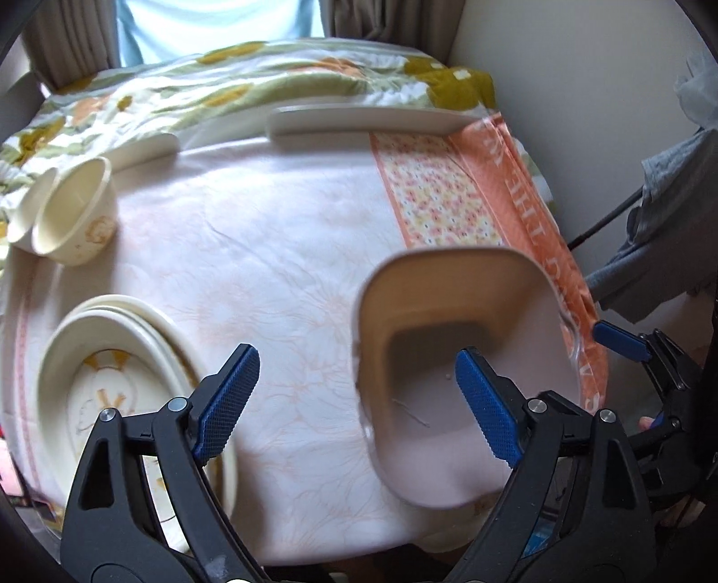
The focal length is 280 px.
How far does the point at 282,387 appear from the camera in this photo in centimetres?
17.7

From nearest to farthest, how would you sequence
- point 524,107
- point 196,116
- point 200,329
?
1. point 200,329
2. point 196,116
3. point 524,107

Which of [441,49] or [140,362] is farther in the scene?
[441,49]

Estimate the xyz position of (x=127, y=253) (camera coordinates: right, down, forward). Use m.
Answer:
(-0.218, -0.031, 0.192)

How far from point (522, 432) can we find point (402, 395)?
12.4cm

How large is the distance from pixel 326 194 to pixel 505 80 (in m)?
1.002

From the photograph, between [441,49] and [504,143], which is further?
[441,49]

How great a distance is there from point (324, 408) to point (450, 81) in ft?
2.674

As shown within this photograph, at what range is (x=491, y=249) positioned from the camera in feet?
0.545

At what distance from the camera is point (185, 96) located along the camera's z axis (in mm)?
556

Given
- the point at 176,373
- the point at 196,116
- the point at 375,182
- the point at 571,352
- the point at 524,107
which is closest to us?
the point at 176,373

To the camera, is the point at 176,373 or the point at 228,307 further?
the point at 228,307

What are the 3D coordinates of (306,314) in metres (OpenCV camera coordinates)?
(-0.038, 0.017, 0.200)

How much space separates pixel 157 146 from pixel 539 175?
799mm

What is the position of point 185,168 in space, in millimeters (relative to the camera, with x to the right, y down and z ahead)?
(-186, -128, 233)

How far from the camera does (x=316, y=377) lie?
0.183 meters

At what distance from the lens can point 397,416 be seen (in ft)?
0.582

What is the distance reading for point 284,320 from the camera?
19.6cm

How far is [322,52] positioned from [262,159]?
77.6 cm

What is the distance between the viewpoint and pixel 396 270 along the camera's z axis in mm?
157

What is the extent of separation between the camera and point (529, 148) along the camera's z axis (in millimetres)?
722

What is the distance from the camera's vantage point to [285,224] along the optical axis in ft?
0.744

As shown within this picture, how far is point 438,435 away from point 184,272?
0.234 m
